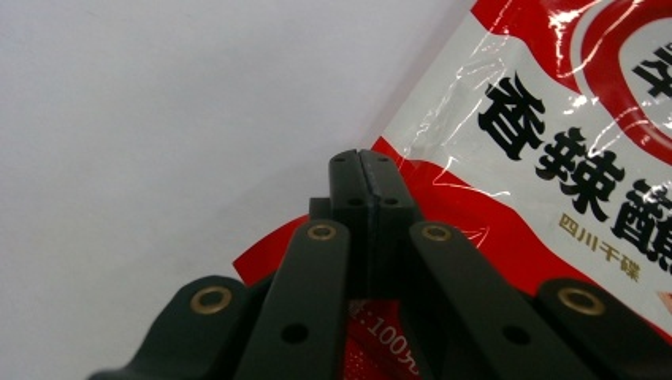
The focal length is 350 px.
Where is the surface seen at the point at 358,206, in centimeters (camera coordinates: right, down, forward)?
(0.5, 0.4, 8.1)

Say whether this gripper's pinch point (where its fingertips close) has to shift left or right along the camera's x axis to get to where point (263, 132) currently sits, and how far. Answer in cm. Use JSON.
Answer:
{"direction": "left", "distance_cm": 3.5}

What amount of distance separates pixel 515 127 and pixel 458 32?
4.2 cm

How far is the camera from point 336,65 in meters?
0.130

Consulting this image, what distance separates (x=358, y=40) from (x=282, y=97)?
1.54 inches

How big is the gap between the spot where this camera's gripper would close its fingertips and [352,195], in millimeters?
27

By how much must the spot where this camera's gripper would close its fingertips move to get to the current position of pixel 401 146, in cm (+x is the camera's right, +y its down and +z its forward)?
(1.1, -1.6, -0.4)

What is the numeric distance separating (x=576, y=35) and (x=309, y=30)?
100 mm

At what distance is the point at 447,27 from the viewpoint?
137 millimetres

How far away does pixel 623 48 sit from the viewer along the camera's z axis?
0.421 ft

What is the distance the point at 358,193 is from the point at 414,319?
32mm

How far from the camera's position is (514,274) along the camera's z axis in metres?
0.100

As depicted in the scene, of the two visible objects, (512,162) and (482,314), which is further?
(512,162)

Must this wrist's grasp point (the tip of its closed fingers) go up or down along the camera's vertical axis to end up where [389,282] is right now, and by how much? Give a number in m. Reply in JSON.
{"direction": "down", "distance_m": 0.020}

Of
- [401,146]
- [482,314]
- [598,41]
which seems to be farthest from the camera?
[598,41]

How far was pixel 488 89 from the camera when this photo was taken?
0.117 metres

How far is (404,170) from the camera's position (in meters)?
0.105

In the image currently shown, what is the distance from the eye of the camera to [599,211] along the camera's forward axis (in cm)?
10.7

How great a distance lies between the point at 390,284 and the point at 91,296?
0.086m

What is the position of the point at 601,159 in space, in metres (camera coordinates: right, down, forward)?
(0.088, -0.010, 0.113)

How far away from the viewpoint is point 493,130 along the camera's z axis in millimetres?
113

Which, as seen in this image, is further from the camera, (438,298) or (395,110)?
(395,110)

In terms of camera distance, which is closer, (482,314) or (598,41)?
(482,314)

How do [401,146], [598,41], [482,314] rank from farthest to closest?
[598,41], [401,146], [482,314]

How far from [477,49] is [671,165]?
74 millimetres

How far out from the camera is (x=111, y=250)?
0.103 meters

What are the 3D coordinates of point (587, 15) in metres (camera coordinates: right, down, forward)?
(0.096, -0.067, 0.130)
